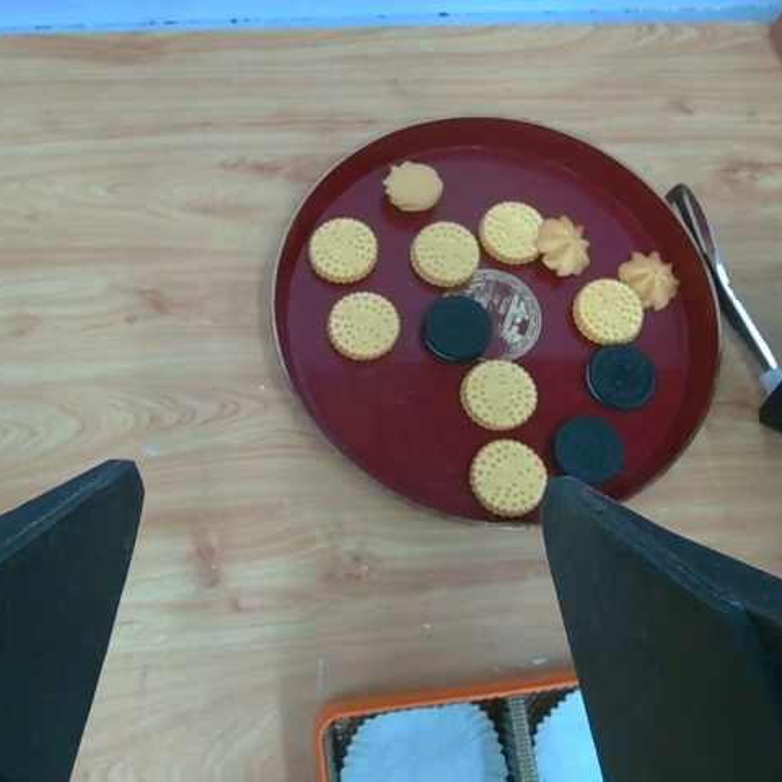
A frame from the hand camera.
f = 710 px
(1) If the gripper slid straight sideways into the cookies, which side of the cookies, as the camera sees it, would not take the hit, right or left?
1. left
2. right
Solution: 2. right
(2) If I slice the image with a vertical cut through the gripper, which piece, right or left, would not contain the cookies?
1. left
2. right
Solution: 1. left
